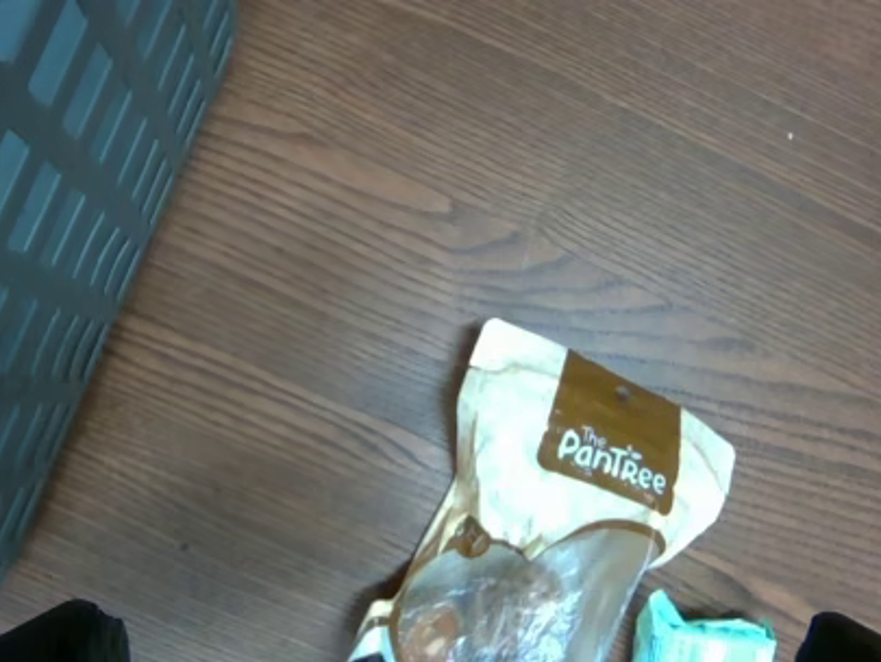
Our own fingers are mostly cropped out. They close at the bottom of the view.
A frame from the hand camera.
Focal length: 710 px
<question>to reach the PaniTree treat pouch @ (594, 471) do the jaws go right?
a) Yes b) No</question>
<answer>a)</answer>
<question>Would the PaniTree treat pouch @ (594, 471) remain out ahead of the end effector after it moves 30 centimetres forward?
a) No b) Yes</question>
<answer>a)</answer>
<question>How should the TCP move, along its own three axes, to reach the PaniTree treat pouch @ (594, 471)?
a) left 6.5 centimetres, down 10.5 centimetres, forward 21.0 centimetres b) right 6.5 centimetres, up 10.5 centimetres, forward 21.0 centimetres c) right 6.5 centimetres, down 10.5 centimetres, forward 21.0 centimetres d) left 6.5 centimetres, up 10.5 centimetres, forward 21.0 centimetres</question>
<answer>c)</answer>
